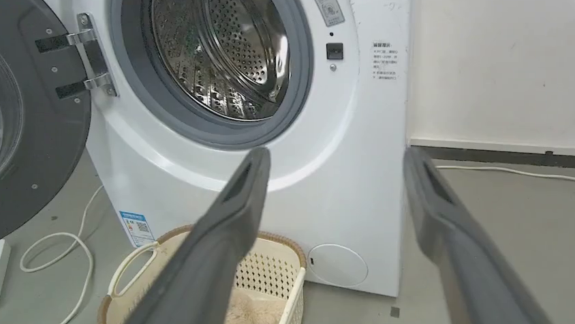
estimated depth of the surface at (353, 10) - 38 centimetres.
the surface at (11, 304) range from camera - 80 centimetres.
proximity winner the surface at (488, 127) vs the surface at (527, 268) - The surface at (527, 268).
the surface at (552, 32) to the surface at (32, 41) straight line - 106 centimetres.
